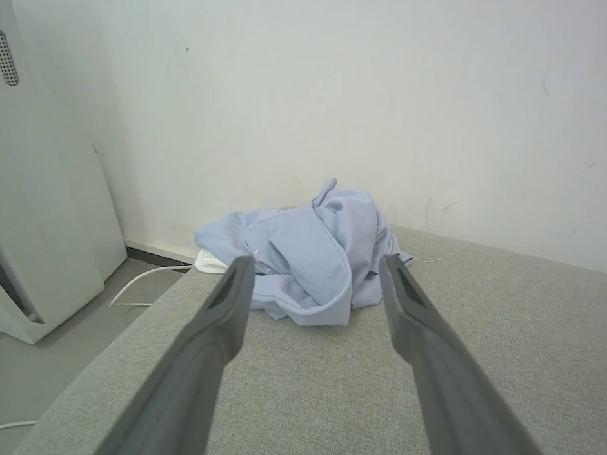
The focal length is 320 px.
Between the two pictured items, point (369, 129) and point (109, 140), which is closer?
point (369, 129)

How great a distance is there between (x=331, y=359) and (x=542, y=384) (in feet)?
0.58

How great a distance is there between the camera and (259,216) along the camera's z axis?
16.50 inches

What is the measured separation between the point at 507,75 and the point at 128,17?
71.8 centimetres

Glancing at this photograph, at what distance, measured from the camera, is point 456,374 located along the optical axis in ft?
0.20

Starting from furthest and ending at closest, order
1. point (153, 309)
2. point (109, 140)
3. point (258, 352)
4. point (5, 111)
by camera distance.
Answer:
point (109, 140), point (5, 111), point (153, 309), point (258, 352)

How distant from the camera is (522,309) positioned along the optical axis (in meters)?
0.32

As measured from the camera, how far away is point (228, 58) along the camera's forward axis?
23.92 inches

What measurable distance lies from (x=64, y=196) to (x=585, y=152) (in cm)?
100.3

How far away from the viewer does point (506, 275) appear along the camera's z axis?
0.38 m

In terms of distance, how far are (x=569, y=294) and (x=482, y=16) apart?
41.1cm

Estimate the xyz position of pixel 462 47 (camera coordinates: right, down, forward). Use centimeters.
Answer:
(24.8, -28.3, 46.7)

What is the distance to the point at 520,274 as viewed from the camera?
38.4 cm

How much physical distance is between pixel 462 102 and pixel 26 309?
3.103ft

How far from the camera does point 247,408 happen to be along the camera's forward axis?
0.24 meters

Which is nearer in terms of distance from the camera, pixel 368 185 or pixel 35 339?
pixel 368 185

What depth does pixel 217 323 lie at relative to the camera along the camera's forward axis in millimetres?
78

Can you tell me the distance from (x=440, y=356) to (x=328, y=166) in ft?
1.98

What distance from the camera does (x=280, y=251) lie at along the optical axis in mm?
311

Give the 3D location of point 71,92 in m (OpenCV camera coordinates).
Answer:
(-0.567, -0.331, 0.790)

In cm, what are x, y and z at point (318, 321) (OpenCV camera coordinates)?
(1.3, 7.7, 26.2)

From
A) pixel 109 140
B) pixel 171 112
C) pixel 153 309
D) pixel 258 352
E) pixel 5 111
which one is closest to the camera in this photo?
pixel 258 352
